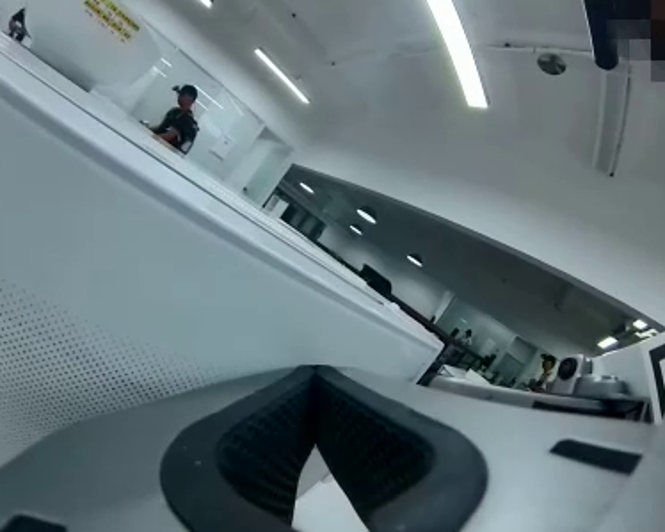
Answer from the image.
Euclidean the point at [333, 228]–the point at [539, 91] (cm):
446
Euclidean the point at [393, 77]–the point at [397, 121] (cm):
76
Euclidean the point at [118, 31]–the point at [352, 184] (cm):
447
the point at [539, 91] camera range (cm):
221
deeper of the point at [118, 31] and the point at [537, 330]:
point at [537, 330]
